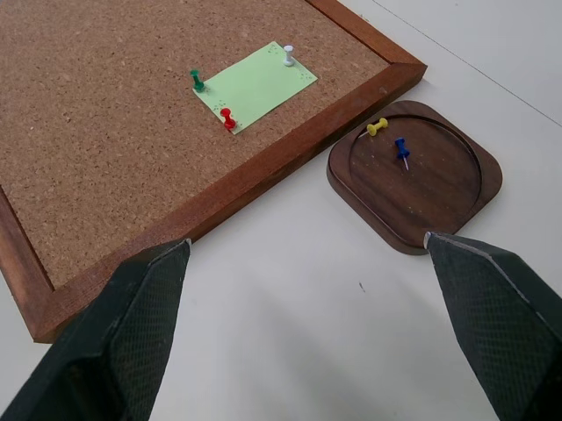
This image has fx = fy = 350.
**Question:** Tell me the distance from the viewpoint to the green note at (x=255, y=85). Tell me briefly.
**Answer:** Roughly 24.6 cm.

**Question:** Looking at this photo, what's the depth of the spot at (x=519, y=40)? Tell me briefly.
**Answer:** About 28.1 cm from the camera.

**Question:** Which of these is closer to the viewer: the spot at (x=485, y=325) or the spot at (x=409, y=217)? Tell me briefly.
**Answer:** That's the spot at (x=485, y=325).

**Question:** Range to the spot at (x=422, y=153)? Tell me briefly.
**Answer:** 22.5 cm, roughly.

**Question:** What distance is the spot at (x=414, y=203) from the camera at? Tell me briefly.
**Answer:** I'd say 21.0 cm.

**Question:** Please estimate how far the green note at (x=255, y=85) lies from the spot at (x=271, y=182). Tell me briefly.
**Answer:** About 7.7 cm.

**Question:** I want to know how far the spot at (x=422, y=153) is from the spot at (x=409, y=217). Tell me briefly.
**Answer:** Approximately 4.8 cm.

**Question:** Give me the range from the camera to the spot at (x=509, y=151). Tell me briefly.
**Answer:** The depth is 23.6 cm.

